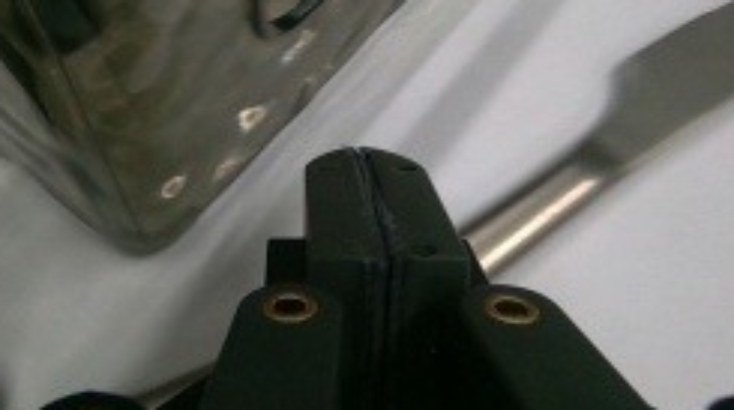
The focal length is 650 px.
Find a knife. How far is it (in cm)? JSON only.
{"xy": [720, 52], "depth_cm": 14.7}
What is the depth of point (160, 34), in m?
0.09
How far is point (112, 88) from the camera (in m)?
0.09
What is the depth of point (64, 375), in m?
0.11
